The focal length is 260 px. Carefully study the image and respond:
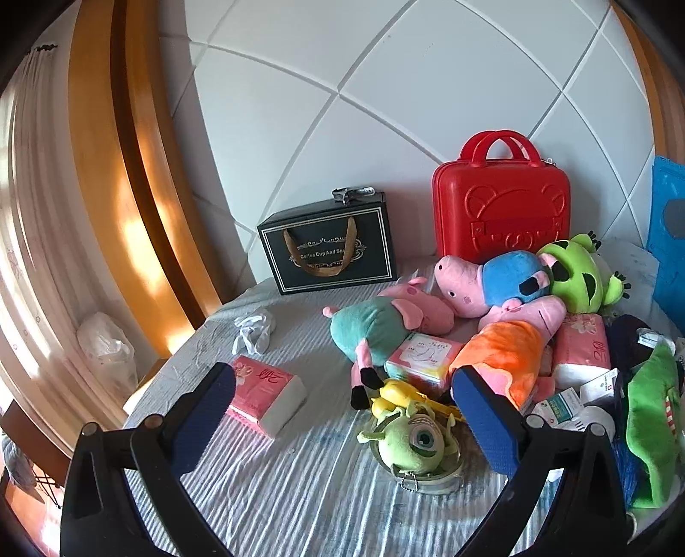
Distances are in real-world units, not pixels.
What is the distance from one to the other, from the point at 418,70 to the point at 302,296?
0.602 metres

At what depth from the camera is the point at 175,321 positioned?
699mm

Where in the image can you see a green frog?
[574,274]

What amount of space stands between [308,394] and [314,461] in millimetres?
108

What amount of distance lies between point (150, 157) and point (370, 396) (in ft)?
2.412

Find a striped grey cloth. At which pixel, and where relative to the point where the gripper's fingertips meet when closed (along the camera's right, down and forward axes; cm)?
[274,484], offset (-7.8, 19.3, 10.8)

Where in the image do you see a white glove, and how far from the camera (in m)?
(253, 332), 0.484 m

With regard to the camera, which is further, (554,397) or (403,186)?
(403,186)

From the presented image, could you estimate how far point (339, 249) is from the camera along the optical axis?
0.549 m

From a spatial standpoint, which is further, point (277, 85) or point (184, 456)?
point (277, 85)

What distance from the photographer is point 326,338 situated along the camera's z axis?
0.460m

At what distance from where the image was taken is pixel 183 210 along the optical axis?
1.836ft

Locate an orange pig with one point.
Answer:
(510,356)

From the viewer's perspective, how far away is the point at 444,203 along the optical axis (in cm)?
43.6

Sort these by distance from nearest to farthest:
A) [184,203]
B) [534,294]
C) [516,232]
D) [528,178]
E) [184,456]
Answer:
[184,456] < [534,294] < [528,178] < [516,232] < [184,203]

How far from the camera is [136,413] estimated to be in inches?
13.98

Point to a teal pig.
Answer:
(377, 326)

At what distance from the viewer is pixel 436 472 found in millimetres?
186

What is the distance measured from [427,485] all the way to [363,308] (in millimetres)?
240

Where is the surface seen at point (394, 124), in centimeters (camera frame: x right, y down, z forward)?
(12.0, -37.1, 50.0)

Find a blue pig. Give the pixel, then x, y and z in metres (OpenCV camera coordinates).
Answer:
(492, 285), at (0.220, -0.006, 0.337)

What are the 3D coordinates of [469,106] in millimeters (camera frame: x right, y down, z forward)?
(292, -419, 442)

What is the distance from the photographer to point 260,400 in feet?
0.974
